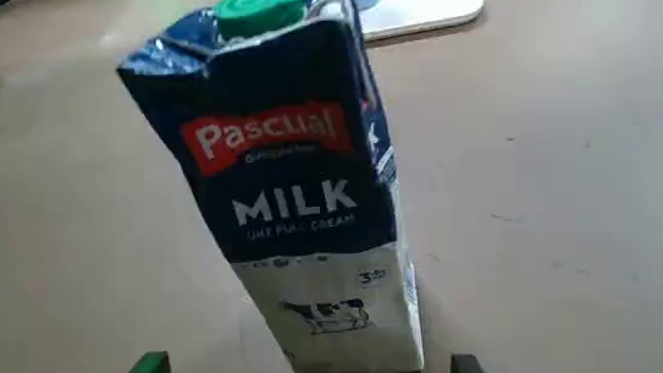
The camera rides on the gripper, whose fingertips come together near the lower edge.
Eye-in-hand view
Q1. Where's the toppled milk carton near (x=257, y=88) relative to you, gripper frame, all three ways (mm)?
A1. Left: 16 mm, then up: 87 mm, then back: 10 mm.

